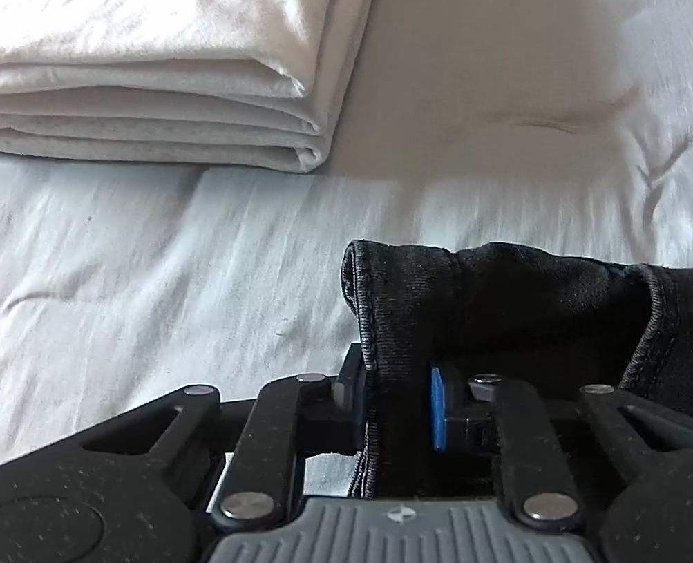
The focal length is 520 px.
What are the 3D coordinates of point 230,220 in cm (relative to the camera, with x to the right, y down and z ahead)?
(-5.7, -2.9, 24.6)

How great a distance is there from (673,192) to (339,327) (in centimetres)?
18.2

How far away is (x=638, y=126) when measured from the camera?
24.2 centimetres

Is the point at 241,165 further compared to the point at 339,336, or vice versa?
the point at 241,165

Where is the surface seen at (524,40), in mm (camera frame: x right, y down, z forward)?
(107, -146, 275)

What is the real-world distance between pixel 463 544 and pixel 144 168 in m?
0.26

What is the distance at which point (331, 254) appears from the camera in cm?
23.2

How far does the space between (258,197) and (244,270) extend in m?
0.04

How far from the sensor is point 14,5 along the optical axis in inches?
8.30

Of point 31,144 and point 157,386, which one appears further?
point 31,144

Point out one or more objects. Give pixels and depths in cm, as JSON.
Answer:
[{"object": "pale sheet", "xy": [536, 13], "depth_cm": 28.4}]

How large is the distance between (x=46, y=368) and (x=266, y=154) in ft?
0.50

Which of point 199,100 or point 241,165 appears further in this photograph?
point 241,165

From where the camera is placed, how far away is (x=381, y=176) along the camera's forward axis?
0.808 ft

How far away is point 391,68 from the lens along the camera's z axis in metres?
0.28

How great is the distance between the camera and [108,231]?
9.87 inches

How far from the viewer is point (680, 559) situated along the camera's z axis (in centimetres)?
4.5

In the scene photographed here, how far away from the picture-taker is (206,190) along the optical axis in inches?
10.04
